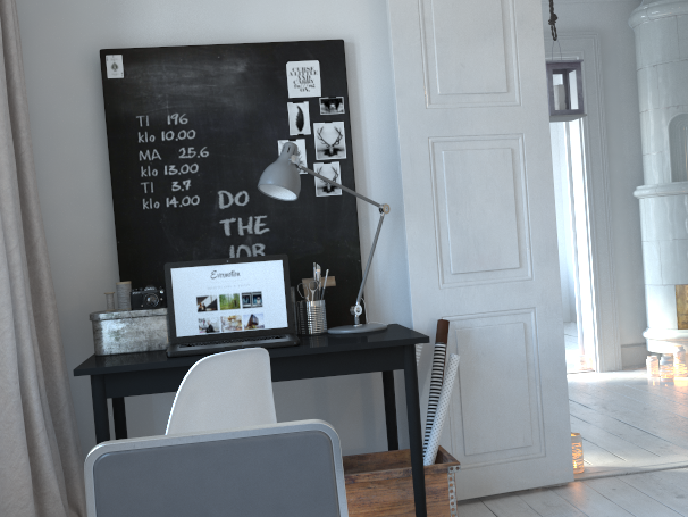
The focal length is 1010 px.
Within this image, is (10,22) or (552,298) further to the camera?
(552,298)

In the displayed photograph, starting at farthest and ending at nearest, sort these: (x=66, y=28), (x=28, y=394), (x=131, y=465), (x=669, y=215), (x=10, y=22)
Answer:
(x=669, y=215) > (x=66, y=28) > (x=10, y=22) > (x=28, y=394) > (x=131, y=465)

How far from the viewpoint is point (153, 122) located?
3980 mm

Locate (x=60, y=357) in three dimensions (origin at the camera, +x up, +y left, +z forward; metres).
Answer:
(-0.36, 1.02, 3.69)

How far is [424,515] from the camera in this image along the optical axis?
135 inches

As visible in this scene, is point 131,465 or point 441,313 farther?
point 441,313

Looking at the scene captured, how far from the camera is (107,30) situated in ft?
13.2

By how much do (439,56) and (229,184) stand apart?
3.21ft

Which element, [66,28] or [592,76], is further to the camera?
[592,76]

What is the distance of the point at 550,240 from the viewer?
13.6 ft

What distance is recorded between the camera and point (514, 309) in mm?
4107

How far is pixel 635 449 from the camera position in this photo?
187 inches

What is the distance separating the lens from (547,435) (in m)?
4.14

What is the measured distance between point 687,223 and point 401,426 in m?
3.58

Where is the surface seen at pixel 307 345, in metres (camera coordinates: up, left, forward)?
(-0.30, 0.12, 3.40)

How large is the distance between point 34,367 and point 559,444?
2.12 m

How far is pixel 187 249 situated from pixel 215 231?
0.42 ft

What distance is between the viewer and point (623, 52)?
742 centimetres

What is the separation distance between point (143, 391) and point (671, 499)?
2.06 meters

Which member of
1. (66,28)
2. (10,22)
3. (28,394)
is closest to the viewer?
(28,394)

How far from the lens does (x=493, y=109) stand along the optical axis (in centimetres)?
408

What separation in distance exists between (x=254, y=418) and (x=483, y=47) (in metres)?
1.95

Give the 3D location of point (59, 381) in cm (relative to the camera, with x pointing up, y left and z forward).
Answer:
(-44, 102, 368)
